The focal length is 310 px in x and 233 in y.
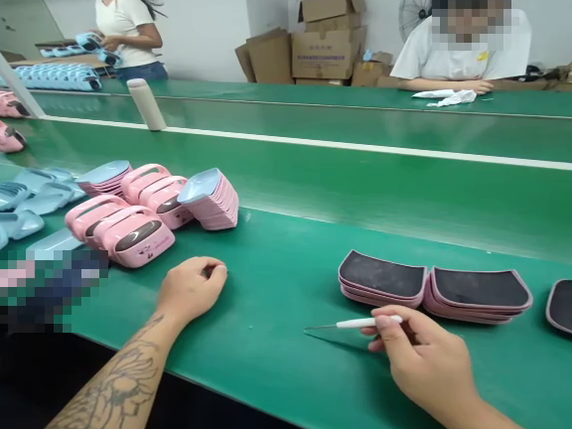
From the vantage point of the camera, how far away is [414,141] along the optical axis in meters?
1.457

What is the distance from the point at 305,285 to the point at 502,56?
1336mm

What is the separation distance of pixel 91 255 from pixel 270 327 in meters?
0.331

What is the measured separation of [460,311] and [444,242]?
0.203 m

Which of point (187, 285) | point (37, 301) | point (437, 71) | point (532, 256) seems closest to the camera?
point (187, 285)

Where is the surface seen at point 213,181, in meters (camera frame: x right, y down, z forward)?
(-0.130, -0.077, 0.547)

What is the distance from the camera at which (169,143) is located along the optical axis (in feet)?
3.506

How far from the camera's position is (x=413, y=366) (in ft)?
0.979

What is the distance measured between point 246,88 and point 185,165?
1073mm

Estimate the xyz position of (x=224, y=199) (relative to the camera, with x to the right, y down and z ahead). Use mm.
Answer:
(-111, -36, 553)

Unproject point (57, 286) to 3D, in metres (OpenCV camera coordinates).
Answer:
(-0.367, 0.151, 0.479)

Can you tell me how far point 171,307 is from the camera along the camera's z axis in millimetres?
403

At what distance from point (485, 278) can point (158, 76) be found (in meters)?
2.194

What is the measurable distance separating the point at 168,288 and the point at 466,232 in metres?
0.541

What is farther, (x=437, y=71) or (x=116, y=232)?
(x=437, y=71)

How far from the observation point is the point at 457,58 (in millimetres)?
1167

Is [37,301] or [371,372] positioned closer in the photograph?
[371,372]

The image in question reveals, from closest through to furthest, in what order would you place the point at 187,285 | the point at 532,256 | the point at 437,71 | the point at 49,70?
the point at 187,285 → the point at 532,256 → the point at 437,71 → the point at 49,70

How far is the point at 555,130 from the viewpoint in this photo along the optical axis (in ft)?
3.859

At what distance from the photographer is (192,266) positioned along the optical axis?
17.48 inches

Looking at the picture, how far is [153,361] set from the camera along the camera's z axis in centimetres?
35.3

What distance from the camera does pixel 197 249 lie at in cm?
55.5

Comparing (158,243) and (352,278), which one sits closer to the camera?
(352,278)
